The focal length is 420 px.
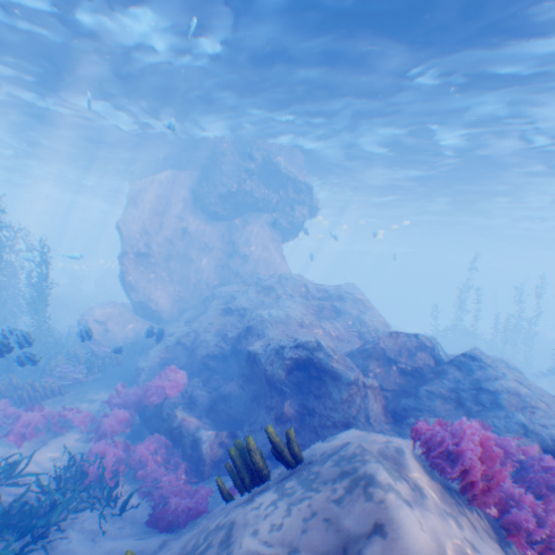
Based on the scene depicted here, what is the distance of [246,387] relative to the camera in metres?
11.6

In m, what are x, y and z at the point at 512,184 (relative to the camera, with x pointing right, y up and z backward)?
(14.69, 5.65, -27.97)

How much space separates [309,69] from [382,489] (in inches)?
596

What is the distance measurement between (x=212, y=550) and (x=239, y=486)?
110cm

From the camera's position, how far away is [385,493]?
4018 mm

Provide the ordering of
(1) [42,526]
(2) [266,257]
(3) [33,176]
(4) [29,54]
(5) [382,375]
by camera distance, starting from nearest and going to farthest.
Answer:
1. (1) [42,526]
2. (5) [382,375]
3. (4) [29,54]
4. (2) [266,257]
5. (3) [33,176]

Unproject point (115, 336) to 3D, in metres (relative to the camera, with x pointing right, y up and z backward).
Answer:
(-7.82, -2.90, -19.91)

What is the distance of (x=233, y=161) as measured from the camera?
2344cm

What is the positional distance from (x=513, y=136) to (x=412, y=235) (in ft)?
119

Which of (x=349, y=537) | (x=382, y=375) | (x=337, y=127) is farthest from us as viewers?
(x=337, y=127)

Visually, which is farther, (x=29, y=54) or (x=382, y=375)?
(x=29, y=54)

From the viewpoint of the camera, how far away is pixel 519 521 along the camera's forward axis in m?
5.27

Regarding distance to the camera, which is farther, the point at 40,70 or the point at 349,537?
the point at 40,70

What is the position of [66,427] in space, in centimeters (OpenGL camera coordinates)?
(-596, -426, -1133)

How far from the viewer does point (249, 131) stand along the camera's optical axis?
22.9m

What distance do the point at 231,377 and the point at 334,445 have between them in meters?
7.88

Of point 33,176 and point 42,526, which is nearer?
point 42,526

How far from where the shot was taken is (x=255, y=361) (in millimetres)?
10936

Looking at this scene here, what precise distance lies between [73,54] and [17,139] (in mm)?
15485

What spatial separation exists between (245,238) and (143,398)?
1289 cm

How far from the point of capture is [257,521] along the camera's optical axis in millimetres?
4217

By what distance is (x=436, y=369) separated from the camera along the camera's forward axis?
10.7 m

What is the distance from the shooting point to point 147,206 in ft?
73.8
